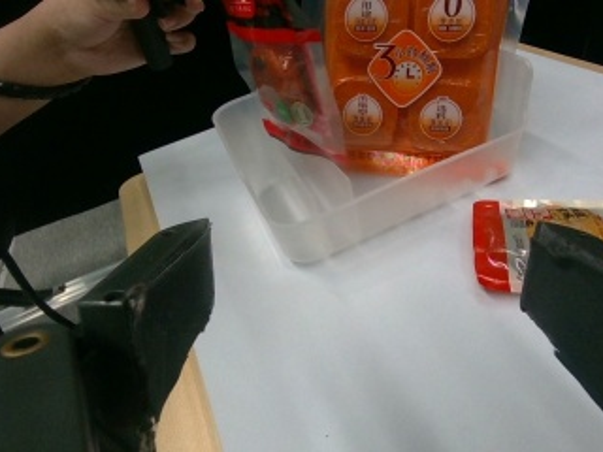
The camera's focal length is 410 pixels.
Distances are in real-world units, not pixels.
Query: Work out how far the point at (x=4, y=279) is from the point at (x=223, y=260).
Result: As the crow flies, the point at (x=4, y=279) to the point at (x=223, y=260) is 146.0 centimeters.
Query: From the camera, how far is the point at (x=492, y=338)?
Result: The estimated depth of the point at (x=492, y=338) from the camera is 24.1 centimeters.
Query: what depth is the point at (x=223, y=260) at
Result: The depth of the point at (x=223, y=260) is 35.1 centimeters.
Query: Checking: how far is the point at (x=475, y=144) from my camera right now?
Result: The point at (x=475, y=144) is at a depth of 34.6 centimeters.
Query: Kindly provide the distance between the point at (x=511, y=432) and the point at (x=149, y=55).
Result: Going straight from the point at (x=511, y=432) to the point at (x=149, y=55) covers 38.3 centimeters.
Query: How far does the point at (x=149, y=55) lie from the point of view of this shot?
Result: Along the camera's viewing axis, the point at (x=149, y=55) is 36.2 centimeters out.
